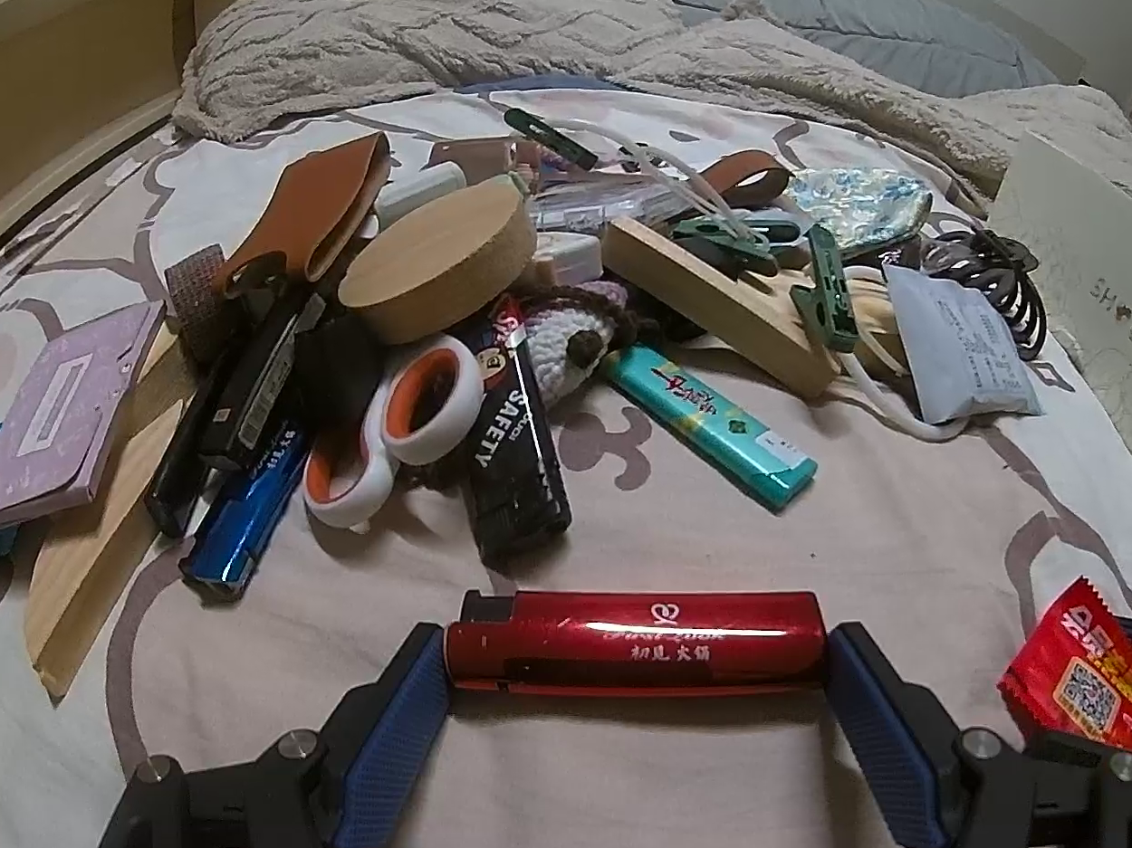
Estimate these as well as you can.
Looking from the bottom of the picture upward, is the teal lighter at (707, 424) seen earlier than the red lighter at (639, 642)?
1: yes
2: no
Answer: 2
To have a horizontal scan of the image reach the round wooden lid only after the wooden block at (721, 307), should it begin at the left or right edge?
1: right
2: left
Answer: 1
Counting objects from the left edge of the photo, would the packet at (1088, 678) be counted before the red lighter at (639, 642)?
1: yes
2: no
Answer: 2
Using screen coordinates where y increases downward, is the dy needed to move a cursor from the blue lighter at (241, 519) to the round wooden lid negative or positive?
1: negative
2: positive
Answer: 1
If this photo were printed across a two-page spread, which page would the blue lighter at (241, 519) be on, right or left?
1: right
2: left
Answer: 2
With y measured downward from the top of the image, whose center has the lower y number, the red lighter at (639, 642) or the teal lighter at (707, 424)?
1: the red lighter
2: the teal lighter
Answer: 2
